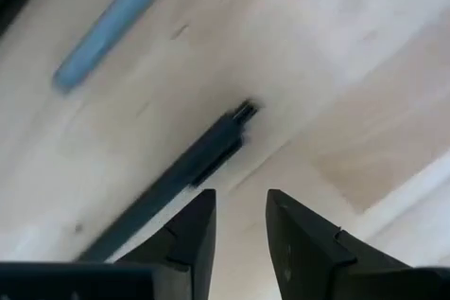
<question>Which direction should the gripper move sideways to line up with the black pen at (189, 171)?</question>
<answer>left</answer>
<question>Which sideways direction should the gripper take to stay clear of the grey stick at (109, 33)?</question>
<answer>right</answer>
<question>In image coordinates, must the black pen at (189, 171) move up or down to reach the grey stick at (109, 33)?</question>
<answer>up</answer>
